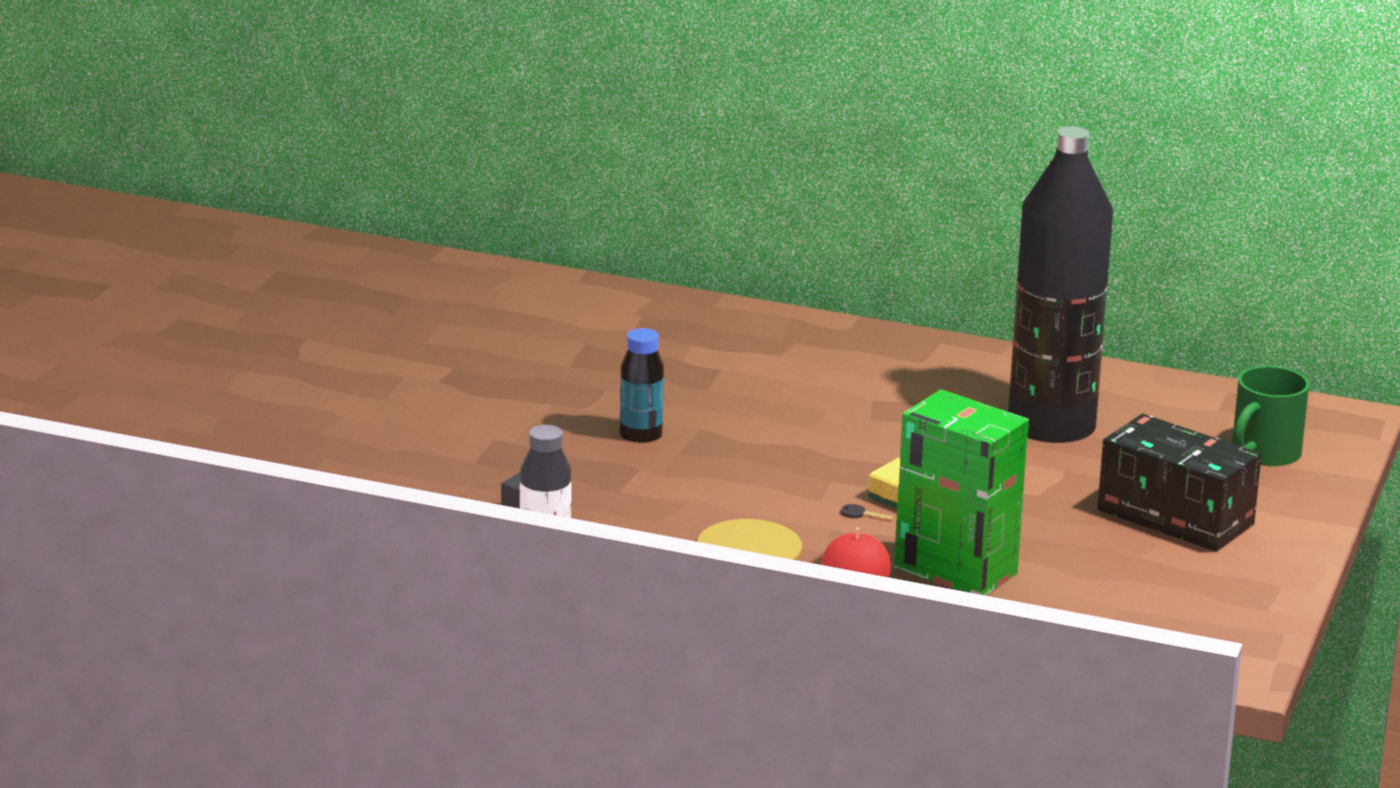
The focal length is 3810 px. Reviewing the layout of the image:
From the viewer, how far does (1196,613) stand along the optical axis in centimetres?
343.7

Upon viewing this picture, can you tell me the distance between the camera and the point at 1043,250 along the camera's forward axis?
11.979 ft

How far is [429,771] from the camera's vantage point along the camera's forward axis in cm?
316.0

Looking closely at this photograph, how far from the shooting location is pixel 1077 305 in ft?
12.042

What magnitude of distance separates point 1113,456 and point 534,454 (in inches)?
21.73

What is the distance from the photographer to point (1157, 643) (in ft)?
9.454

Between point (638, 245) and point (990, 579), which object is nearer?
point (990, 579)

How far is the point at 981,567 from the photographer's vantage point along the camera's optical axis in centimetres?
343.5

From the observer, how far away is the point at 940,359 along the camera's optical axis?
12.788 feet

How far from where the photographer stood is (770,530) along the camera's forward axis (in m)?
3.549

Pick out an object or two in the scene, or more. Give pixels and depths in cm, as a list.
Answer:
- box [960,493]: 342.0 cm

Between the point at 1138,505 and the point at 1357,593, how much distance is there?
500mm

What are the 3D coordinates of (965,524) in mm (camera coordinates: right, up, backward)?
(239, -118, -3429)

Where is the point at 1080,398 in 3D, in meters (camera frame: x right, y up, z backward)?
(0.372, -0.004, -3.719)

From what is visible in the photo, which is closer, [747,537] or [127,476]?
[127,476]

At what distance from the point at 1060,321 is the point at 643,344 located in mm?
403

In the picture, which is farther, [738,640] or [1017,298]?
[1017,298]

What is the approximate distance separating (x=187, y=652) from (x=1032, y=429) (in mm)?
949
